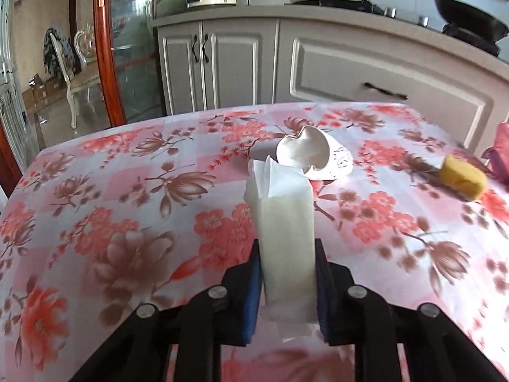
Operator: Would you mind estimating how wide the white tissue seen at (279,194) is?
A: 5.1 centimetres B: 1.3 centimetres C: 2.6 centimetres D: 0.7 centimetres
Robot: C
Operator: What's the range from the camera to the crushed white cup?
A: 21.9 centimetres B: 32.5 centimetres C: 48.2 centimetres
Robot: A
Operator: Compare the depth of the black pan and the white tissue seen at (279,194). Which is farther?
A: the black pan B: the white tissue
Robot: A
